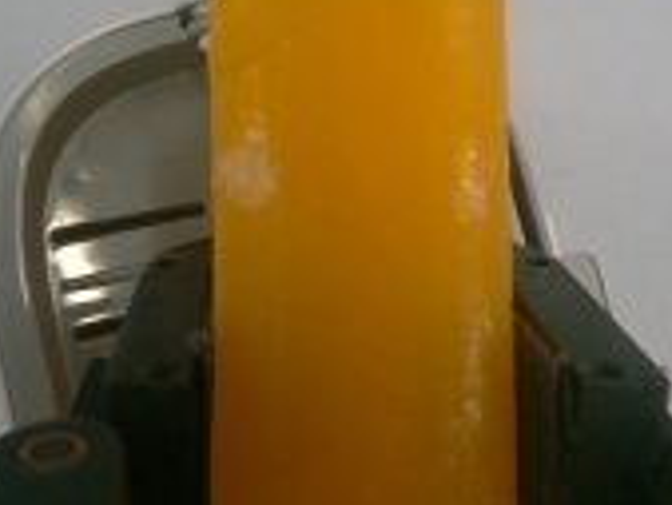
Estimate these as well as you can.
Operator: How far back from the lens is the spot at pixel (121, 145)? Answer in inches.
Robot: 5.0in.
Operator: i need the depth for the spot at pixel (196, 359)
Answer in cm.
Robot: 8.0cm.
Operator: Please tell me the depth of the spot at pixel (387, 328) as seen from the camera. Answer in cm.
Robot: 8.0cm.
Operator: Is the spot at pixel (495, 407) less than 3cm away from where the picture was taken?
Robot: No.
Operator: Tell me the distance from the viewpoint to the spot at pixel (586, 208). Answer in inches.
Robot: 7.5in.
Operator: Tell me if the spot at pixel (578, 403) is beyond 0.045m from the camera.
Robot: Yes.
